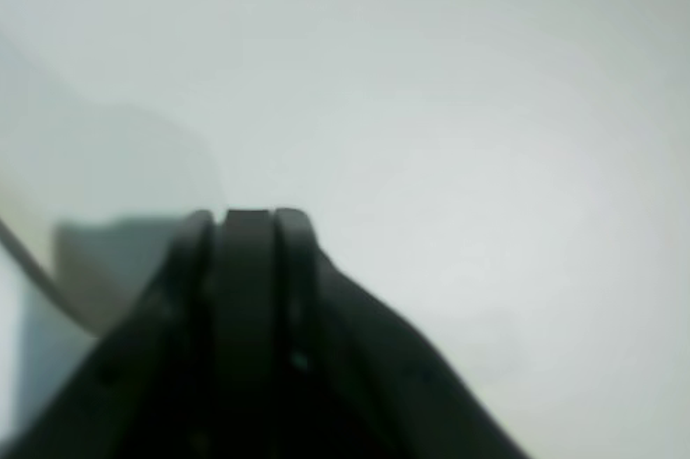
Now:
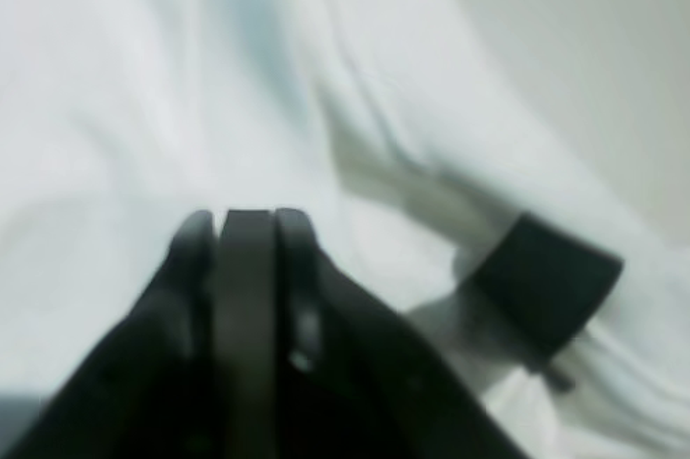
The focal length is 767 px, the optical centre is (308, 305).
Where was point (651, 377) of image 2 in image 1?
out of view
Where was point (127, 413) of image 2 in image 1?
on the gripper
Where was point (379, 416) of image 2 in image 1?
on the gripper
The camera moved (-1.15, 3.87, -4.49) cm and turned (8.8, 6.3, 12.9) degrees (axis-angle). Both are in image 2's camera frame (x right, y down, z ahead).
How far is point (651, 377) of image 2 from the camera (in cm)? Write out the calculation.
Match in image 1: out of view, so can't triangulate
Depth ~ 14.1 cm
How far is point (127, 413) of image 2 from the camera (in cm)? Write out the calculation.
Match in image 1: it moves with the camera, so can't triangulate
Depth ~ 7.8 cm
